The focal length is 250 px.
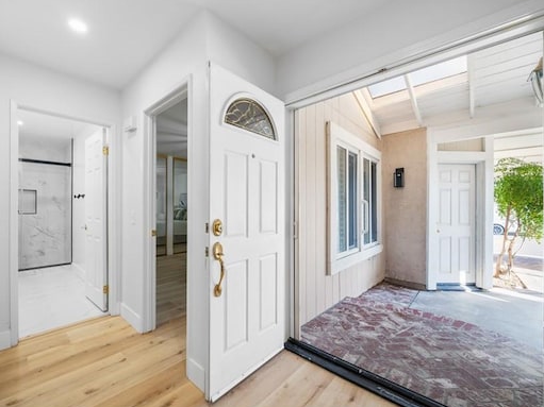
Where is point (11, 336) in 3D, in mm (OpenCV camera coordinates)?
(-2238, 1140, 1992)

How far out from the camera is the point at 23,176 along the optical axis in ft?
14.7

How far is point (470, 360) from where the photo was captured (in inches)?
84.7

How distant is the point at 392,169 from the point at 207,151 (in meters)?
3.83

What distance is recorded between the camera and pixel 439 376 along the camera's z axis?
1912mm

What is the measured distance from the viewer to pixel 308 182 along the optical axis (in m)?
2.75

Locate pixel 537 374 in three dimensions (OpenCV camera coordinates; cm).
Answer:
(195, 127, 199)

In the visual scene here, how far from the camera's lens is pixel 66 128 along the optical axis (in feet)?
12.9

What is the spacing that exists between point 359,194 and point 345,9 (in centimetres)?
245

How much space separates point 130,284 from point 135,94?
77.4 inches

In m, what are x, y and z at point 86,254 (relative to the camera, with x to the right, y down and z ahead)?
(-2.38, 0.66, 3.06)

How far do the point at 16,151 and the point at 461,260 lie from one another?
5.87m

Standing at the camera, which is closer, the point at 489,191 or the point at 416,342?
the point at 416,342

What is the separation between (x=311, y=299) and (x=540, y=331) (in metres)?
2.24

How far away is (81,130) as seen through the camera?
4.11m

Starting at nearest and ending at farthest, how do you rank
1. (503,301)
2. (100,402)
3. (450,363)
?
(100,402), (450,363), (503,301)

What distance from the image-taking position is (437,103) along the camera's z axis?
151 inches

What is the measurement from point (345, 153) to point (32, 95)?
3.45 meters

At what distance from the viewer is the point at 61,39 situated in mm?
1921

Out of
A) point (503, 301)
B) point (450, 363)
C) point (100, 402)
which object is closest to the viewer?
point (100, 402)

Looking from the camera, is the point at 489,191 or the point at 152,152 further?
the point at 489,191

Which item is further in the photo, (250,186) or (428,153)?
(428,153)

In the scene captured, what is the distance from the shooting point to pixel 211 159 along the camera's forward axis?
5.03 ft
